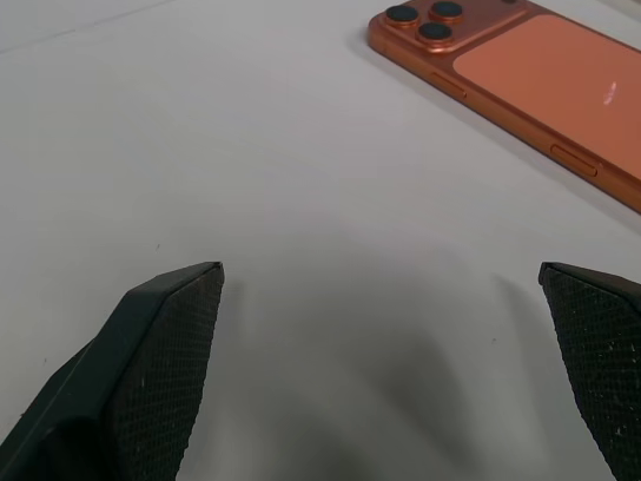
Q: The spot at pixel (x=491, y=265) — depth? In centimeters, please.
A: 13.0 centimetres.
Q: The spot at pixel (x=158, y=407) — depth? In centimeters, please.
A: 6.8 centimetres.
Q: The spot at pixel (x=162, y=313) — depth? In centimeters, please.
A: 7.1 centimetres.
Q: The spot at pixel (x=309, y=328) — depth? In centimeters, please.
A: 11.6 centimetres.
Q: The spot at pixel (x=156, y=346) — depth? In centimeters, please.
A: 6.8 centimetres.
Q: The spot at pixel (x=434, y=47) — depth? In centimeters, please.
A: 18.1 centimetres.
